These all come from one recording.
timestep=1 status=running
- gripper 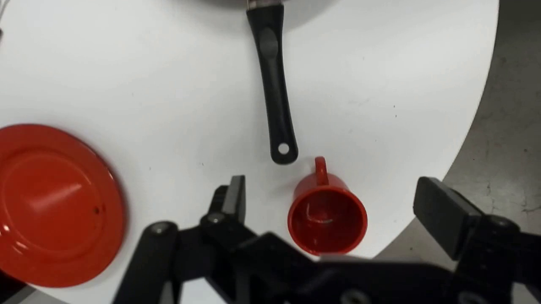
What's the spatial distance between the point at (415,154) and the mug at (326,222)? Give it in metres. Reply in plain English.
0.151 m or so.
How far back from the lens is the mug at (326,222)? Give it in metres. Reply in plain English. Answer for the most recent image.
Maybe 0.432 m.
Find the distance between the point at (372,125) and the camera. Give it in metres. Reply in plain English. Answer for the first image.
Somewhere near 0.421 m.
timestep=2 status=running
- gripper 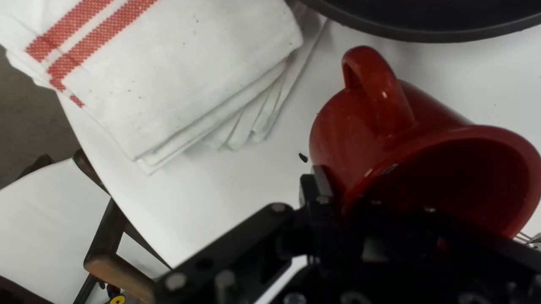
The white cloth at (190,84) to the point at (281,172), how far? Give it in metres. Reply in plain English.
Around 0.121 m.
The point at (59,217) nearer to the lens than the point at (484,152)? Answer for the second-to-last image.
yes
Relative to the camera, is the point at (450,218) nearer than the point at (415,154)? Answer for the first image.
yes
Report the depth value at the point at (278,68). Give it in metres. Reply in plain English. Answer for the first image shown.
I'd estimate 0.359 m.
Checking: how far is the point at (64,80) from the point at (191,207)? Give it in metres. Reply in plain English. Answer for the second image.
Close to 0.151 m.
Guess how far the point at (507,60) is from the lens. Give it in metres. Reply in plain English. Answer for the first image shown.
1.042 m from the camera.
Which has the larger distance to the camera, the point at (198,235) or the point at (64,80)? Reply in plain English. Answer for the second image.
I'd go with the point at (198,235).
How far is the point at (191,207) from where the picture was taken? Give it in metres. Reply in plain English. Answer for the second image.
It's roughly 0.296 m from the lens.
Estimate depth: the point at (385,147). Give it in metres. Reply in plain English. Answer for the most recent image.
Around 0.125 m.
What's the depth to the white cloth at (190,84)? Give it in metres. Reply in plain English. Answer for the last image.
I'd estimate 0.195 m.
